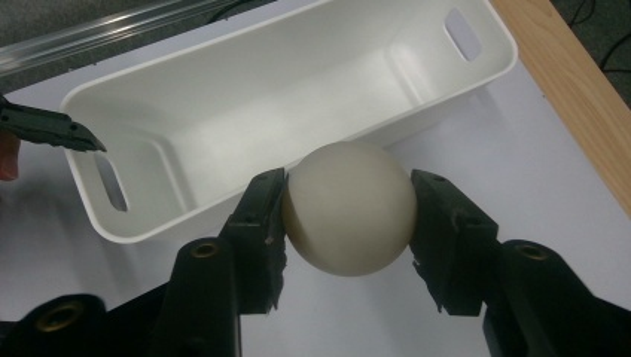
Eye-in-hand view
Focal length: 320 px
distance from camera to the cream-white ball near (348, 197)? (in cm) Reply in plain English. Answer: The cream-white ball near (348, 197) sits 8.9 cm from the camera.
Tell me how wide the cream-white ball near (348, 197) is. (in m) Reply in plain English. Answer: The width of the cream-white ball near (348, 197) is 0.038 m.
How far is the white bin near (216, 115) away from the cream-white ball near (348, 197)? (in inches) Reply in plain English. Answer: The white bin near (216, 115) and the cream-white ball near (348, 197) sit about 8.7 in from each other.
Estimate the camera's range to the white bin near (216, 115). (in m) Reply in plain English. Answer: The range from the camera to the white bin near (216, 115) is 0.281 m.
